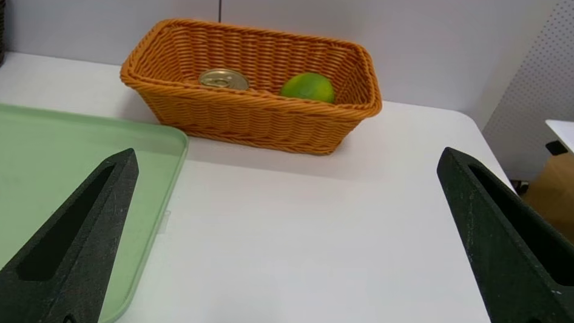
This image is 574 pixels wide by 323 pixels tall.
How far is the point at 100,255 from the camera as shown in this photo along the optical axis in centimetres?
9.2

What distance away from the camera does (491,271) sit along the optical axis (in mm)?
101

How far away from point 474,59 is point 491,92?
2.76 inches

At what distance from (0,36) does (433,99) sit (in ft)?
2.161

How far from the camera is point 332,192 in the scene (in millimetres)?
461

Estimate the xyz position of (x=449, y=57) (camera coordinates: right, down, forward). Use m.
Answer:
(0.232, -0.149, 0.598)

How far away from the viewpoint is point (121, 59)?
23.81 inches

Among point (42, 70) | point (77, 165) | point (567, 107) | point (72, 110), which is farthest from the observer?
point (567, 107)

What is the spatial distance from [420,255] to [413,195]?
0.310 ft

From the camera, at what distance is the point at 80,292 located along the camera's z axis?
0.079 meters

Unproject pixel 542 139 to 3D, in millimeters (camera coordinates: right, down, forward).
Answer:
(900, -74, 1479)

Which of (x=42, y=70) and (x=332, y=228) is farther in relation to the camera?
(x=42, y=70)

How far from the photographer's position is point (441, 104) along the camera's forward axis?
0.653 m

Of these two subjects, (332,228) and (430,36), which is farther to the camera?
(430,36)

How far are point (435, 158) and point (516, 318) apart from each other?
1.581 feet

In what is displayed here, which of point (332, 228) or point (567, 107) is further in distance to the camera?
point (567, 107)

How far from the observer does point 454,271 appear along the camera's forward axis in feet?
1.297

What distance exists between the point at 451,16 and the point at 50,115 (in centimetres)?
54.3

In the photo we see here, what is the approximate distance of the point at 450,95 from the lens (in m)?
0.640

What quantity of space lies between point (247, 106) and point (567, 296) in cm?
37.2

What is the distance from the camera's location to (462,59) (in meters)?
0.601

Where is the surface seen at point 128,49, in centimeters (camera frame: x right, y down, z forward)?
(-24.4, -17.2, 59.4)

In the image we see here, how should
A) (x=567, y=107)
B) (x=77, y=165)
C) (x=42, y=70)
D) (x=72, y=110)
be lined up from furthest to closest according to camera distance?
(x=567, y=107) → (x=42, y=70) → (x=72, y=110) → (x=77, y=165)
